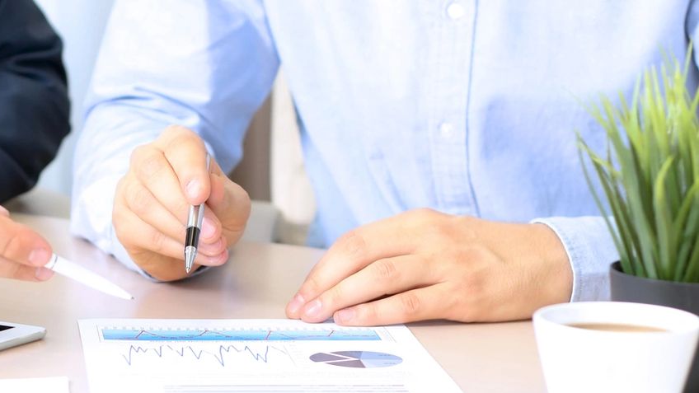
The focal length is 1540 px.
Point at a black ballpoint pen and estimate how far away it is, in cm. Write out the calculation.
Position in the image: (194, 228)
Endpoints: (186, 272), (208, 153)
Size in the image = √((208 − 186)² + (272 − 153)²) = 121 px
Physical size ≈ 8.0 cm
Distance = focal length × physical size / size in the image = 1540 × 8.0 / 121 = 101.8 cm
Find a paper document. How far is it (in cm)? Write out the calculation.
Position in the image: (265, 374)
Endpoints: (88, 365), (459, 390)
Size in the image = √((459 − 88)² + (390 − 365)²) = 372 px
Physical size ≈ 21.1 cm
Distance = focal length × physical size / size in the image = 1540 × 21.1 / 372 = 87.3 cm
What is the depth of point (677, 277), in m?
0.81
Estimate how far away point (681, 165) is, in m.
0.80
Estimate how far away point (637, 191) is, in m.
0.80
